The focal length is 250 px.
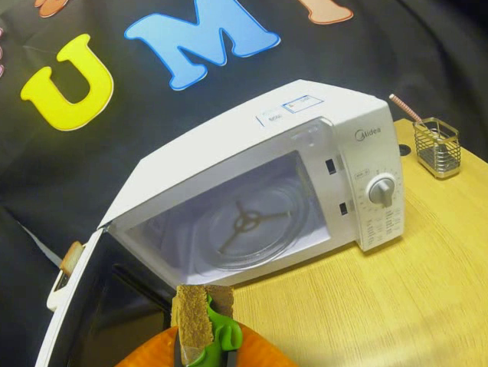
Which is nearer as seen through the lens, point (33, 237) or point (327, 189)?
point (327, 189)

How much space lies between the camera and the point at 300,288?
340 millimetres

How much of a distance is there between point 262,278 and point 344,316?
0.518ft

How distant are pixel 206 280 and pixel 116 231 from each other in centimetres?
17.5

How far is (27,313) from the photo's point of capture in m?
0.53

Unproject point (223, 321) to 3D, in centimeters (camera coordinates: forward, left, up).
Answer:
(10.7, 0.8, -7.8)

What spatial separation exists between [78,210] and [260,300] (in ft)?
2.43

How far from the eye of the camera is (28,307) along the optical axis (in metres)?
0.55

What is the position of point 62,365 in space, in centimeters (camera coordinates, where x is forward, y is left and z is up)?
(10.9, 14.4, -16.4)

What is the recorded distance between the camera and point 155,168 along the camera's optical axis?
0.39 m

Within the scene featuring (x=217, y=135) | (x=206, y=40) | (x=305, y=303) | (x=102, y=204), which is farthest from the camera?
(x=102, y=204)

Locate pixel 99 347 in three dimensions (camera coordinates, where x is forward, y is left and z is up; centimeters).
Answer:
(16.2, 13.6, -17.7)

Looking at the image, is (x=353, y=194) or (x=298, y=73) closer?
(x=353, y=194)

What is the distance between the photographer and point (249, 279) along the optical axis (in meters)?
0.39

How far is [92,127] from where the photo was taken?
0.64m

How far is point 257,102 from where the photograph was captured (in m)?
0.44

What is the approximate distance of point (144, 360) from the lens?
0.07 meters

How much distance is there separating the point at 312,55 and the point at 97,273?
71.9 cm

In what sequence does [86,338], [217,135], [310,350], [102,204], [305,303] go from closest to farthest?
[86,338] → [310,350] → [305,303] → [217,135] → [102,204]

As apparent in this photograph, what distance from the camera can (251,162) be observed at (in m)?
0.28

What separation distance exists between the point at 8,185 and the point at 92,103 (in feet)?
1.71

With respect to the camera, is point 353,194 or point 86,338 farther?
point 353,194

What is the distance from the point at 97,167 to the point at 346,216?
710 mm
